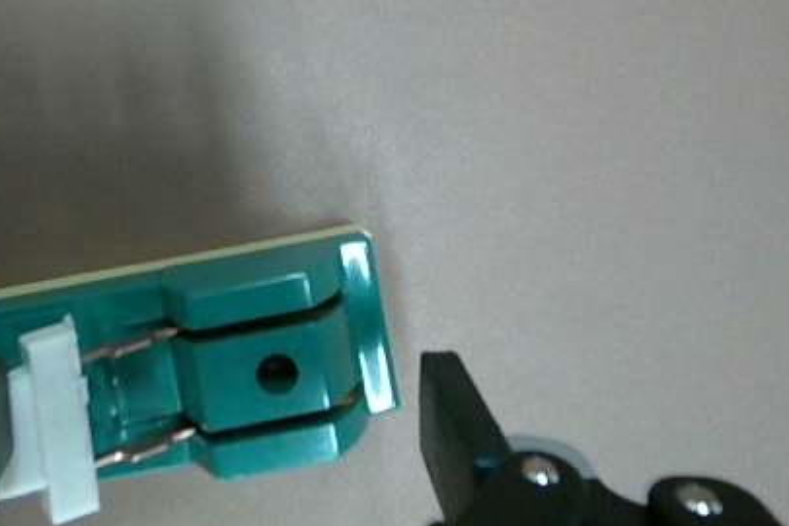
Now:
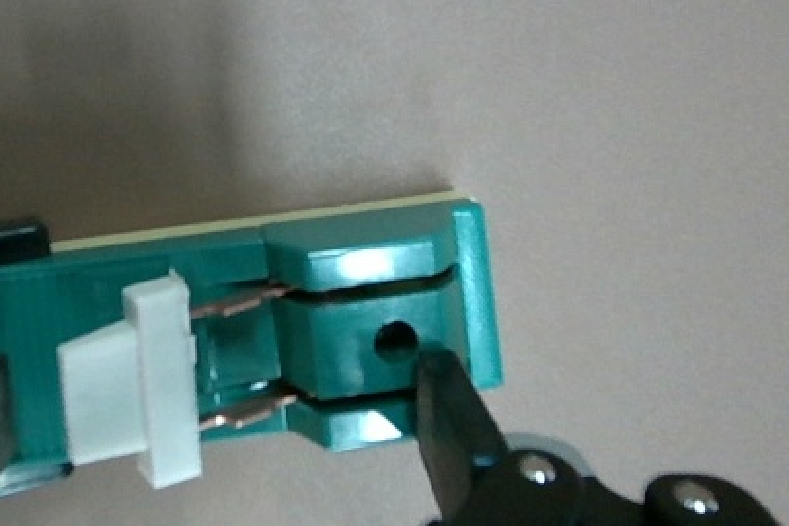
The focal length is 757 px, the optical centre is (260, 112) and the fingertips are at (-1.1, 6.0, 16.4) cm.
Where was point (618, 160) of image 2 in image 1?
[511, 186]
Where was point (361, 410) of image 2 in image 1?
[248, 440]
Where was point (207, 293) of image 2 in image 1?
[108, 335]
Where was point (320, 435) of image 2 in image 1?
[212, 466]
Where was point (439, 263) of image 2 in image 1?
[316, 296]
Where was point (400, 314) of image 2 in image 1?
[280, 347]
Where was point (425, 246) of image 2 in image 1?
[301, 281]
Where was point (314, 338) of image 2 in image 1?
[200, 373]
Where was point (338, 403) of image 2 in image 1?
[225, 434]
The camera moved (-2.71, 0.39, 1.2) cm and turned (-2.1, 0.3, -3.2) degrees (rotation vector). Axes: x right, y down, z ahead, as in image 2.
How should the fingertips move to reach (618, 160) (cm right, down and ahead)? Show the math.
Same point in image 1: (511, 186)
Lens distortion: small
Without the rotation = (511, 186) rotated by (2.1, -0.3, 3.2) degrees = (502, 172)
Parallax in x = 502 - 618 = -116 px
Pixels from centre = 502 - 260 = 242 px
Depth = (focal length * move right - pixels from centre * move ahead) / parallax = (757 * (-2.71) - 242 * 1.2) / (-116) = (-2051.47 - 290.4) / (-116) = -2341.87 / (-116) = 20.2 cm
Right of the camera = (x - centre x) * depth / focal length = (618 - 260) * 20.2 / 757 = 9.6 cm
Down from the camera = (y - centre y) * depth / focal length = (160 - 112) * 20.2 / 757 = 1.3 cm
Offset = (right, down, depth) - fingertips = (9.6, 1.3, 20.2) - (-1.1, 6.0, 16.4) = (10.7, -4.7, 3.8) cm
Between the fingers? no
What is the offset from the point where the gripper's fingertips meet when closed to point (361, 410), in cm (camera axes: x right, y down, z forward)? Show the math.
Same point in image 1: (248, 440)
Lens distortion: small
Without the rotation = (248, 440) rotated by (2.1, -0.3, 3.2) degrees = (227, 406)
Parallax in x = 227 - 361 = -134 px
Pixels from centre = 227 - 260 = -33 px
Depth = (focal length * move right - pixels from centre * move ahead) / parallax = (757 * (-2.71) - (-33) * 1.2) / (-134) = (-2051.47 - (-39.6)) / (-134) = -2011.87 / (-134) = 15.0 cm
Right of the camera = (x - centre x) * depth / focal length = (361 - 260) * 15.0 / 757 = 2.0 cm
Down from the camera = (y - centre y) * depth / focal length = (410 - 112) * 15.0 / 757 = 5.9 cm
Offset = (right, down, depth) - fingertips = (2.0, 5.9, 15.0) - (-1.1, 6.0, 16.4) = (3.1, -0.1, -1.4) cm
Between the fingers? maybe
